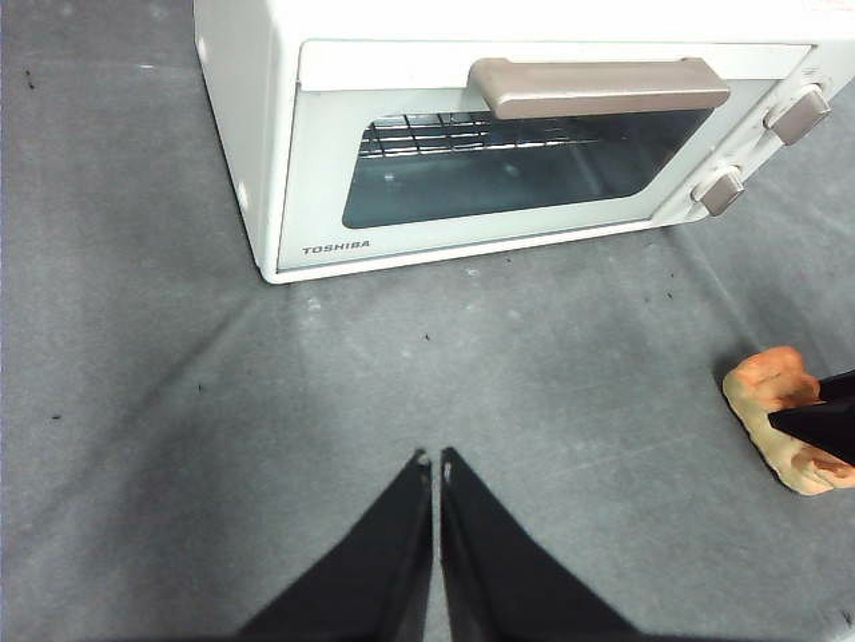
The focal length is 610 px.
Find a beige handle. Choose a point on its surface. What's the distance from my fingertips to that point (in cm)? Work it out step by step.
Where the fingertips would meet: at (437, 444), depth: about 13.3 cm
Beige handle: at (521, 90), depth: about 25.9 cm
Ahead = object depth - fingertip depth = 25.9 - 13.3 = 12.6 cm
Right of the fingertips: about 3.6 cm
Down from the fingertips: about -12.5 cm
Total distance = sqrt(ahead^2 + right^2 + down^2) = sqrt(12.6^2 + 3.6^2 + (-12.5)^2) = 18.1 cm
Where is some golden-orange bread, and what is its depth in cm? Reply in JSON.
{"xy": [770, 381], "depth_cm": 43.0}
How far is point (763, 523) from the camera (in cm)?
41.4
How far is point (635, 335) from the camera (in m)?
0.462
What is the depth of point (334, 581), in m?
0.075
